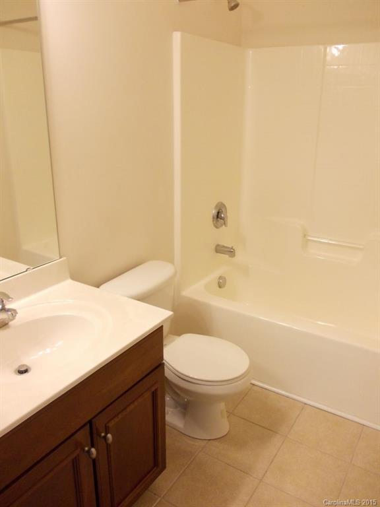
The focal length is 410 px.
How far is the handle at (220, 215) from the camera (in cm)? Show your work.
Endpoints: (219, 201), (219, 228)
Real size ≈ 18.4 cm
Size in the image = 228 − 201 = 27 px
Depth = focal length × real size / size in the image = 410 × 18.4 / 27 = 279.4 cm
